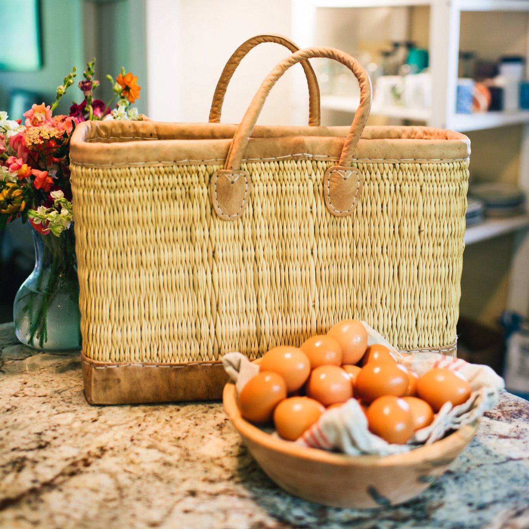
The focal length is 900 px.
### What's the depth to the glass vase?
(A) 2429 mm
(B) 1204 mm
B

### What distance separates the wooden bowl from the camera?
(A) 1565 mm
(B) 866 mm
B

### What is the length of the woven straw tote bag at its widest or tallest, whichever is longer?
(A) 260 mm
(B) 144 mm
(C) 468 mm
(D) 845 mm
C

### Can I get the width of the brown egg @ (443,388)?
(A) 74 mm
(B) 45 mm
B

